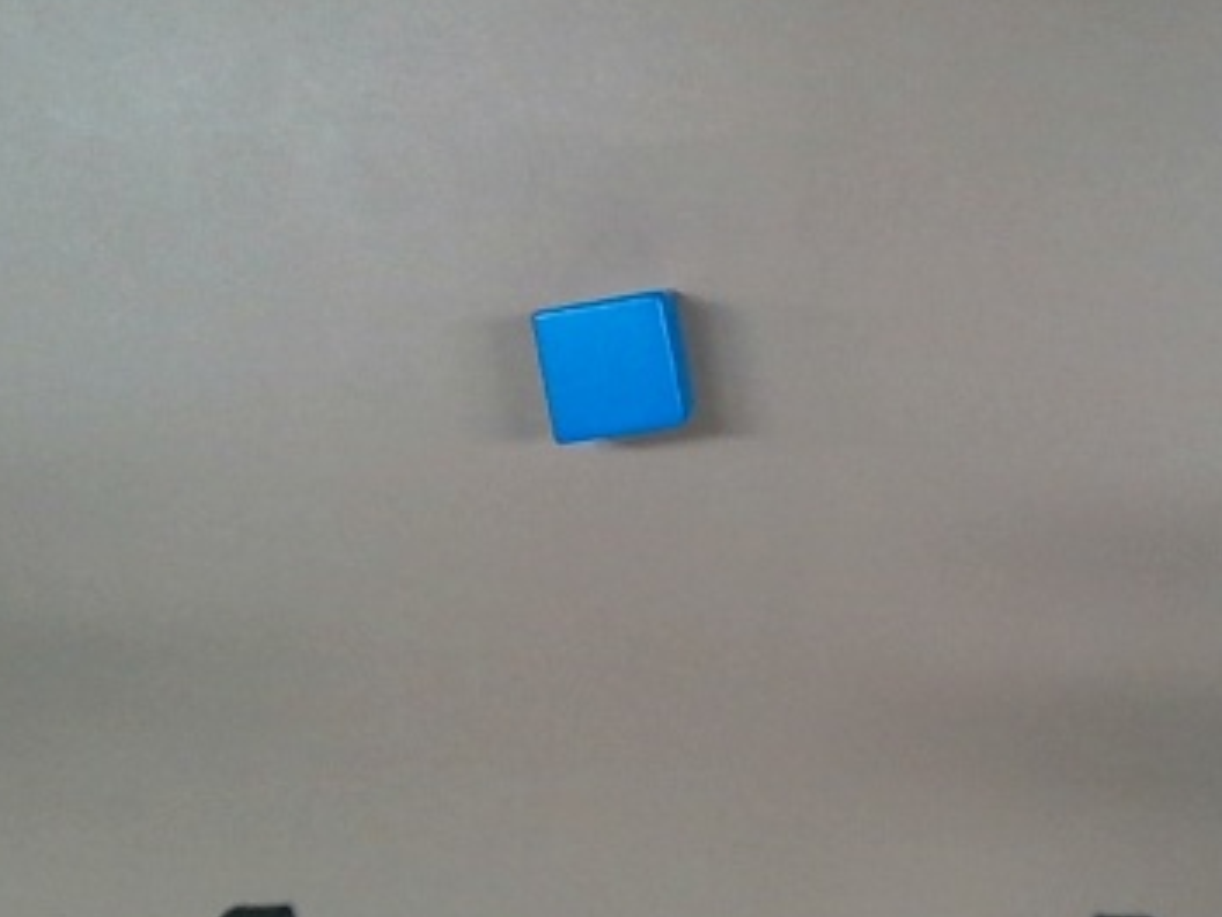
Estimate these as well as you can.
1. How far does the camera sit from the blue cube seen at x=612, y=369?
0.493 metres.
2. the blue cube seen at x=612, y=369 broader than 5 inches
Nope.
